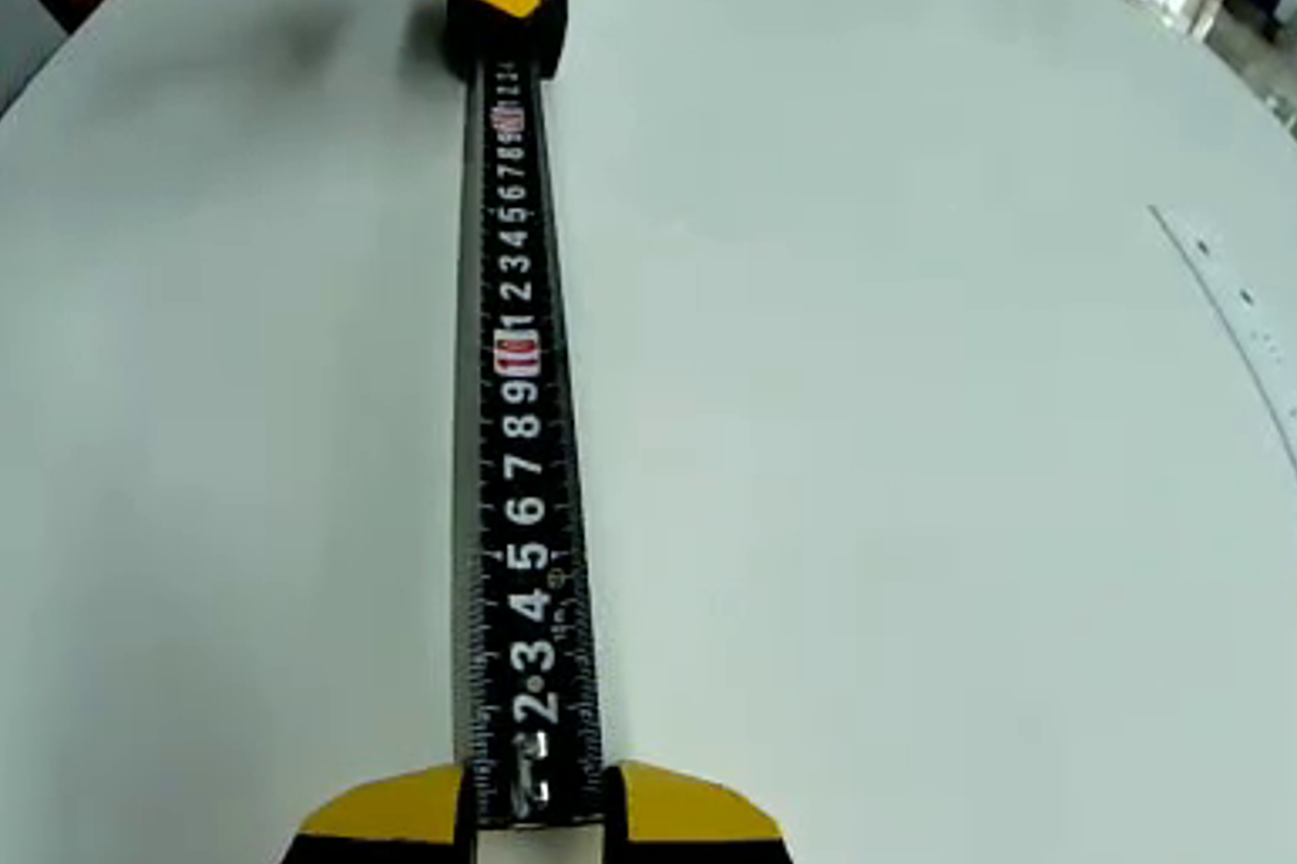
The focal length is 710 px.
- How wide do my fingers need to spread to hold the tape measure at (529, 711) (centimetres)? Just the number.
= 2.3
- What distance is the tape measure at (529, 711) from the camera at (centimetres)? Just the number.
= 11.3
